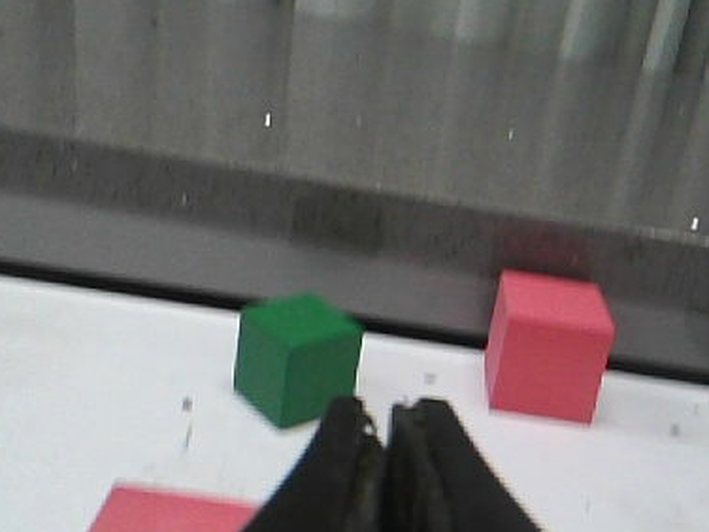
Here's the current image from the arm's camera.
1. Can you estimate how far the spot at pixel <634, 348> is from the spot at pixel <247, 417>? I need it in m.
approximately 0.256 m
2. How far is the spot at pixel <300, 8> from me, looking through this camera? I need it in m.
approximately 1.184 m
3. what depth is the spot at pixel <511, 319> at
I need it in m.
approximately 0.508 m
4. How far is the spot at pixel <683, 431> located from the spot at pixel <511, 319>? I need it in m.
approximately 0.128 m
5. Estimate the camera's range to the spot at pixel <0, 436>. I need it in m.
approximately 0.450 m
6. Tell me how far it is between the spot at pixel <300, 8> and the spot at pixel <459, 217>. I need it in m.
approximately 0.700 m
